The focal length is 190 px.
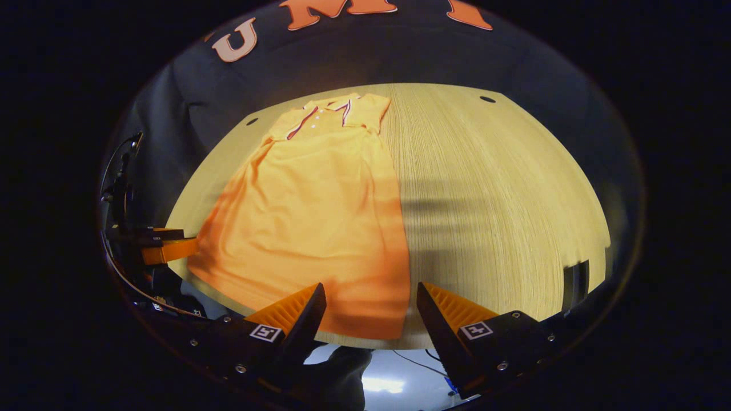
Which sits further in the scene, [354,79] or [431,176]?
[354,79]

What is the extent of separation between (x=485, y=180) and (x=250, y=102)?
2.897ft

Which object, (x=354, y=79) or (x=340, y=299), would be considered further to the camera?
(x=354, y=79)

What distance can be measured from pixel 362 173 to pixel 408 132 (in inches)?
5.44

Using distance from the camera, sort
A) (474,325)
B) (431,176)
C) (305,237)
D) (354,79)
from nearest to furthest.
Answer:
(474,325) → (305,237) → (431,176) → (354,79)

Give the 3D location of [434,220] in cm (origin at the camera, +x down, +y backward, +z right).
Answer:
(1.2, -18.7, 7.4)

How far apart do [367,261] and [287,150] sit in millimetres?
261

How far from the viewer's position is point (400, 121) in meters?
0.32

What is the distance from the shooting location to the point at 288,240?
19.2 cm

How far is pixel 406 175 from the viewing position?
230 millimetres

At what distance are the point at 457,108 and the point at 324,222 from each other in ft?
1.40

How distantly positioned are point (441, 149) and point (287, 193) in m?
0.24

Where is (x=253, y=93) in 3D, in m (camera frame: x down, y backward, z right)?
(-0.556, -0.498, -0.472)

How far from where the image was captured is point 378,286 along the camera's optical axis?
15.3 cm

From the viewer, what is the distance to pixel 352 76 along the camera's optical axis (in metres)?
0.47

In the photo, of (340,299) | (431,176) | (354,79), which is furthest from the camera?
(354,79)

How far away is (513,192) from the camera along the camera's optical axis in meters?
0.19

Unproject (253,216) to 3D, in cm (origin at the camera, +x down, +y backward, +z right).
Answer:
(0.9, -21.8, -15.5)

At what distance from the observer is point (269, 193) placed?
0.777 feet

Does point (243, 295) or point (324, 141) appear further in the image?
point (324, 141)

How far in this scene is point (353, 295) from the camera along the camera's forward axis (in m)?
0.15

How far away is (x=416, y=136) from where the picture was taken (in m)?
0.28

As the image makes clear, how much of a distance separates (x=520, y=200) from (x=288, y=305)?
0.931 ft
